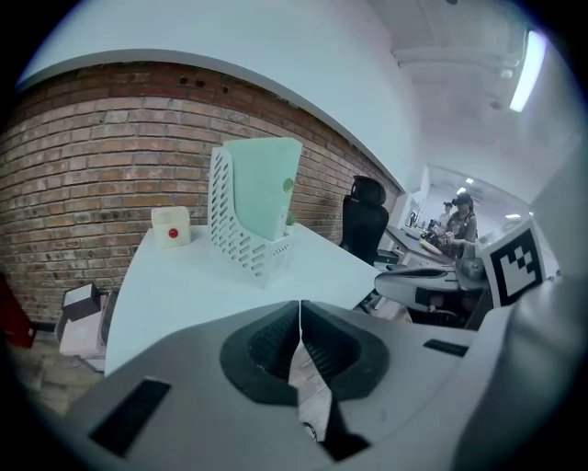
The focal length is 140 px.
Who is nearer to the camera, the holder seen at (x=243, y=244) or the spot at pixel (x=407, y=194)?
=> holder seen at (x=243, y=244)
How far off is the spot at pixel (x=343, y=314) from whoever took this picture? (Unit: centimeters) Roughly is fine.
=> 8
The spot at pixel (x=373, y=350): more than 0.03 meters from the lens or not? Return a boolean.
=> true
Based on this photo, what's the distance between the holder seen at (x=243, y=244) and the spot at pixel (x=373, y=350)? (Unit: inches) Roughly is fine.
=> 13
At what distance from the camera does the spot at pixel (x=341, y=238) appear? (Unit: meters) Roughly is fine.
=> 1.53
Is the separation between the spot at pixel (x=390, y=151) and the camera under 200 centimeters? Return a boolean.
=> true
